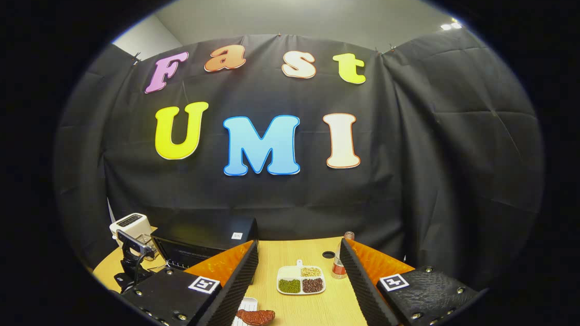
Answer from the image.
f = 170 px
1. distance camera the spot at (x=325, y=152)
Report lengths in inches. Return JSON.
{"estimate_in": 28.2}
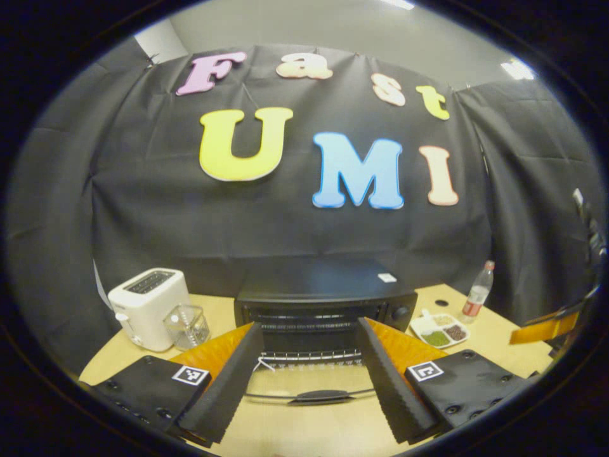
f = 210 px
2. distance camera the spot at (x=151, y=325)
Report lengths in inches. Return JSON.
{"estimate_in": 11.7}
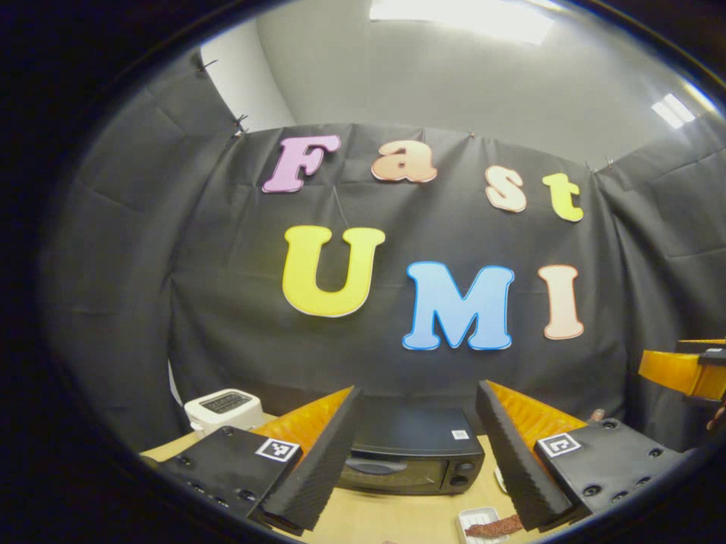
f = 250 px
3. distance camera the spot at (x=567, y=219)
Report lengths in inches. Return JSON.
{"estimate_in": 28.5}
